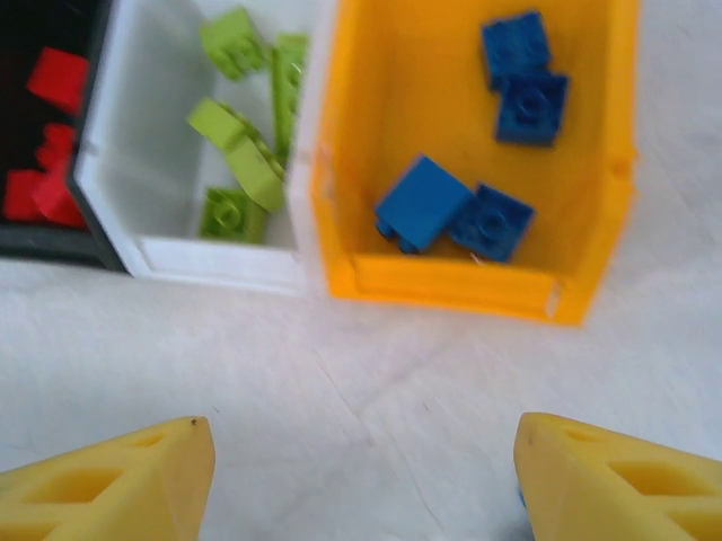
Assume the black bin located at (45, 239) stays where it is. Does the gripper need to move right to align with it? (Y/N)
N
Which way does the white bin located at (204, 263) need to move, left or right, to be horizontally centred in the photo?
right
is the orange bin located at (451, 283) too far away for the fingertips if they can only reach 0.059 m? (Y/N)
Y
